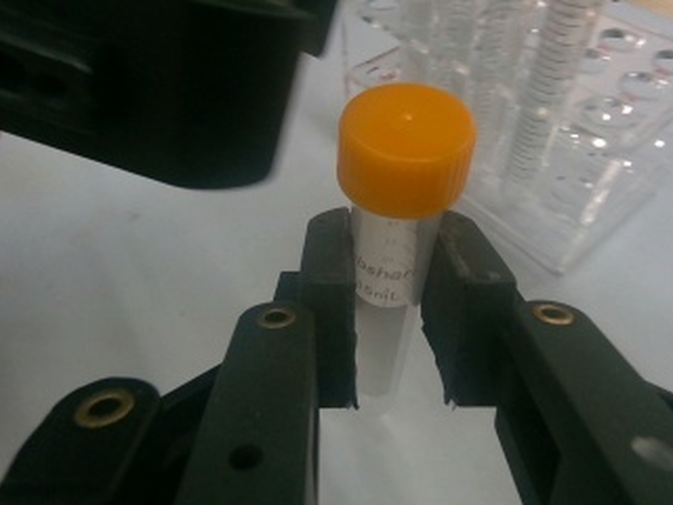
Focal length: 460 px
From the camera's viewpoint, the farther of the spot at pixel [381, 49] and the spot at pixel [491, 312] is the spot at pixel [381, 49].
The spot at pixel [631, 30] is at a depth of 7.4 inches.
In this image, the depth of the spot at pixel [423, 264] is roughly 3.3 inches.
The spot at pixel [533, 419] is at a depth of 2.7 inches.
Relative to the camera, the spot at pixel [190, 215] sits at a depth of 9.3 inches.
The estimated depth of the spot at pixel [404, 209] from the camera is 2.5 inches.
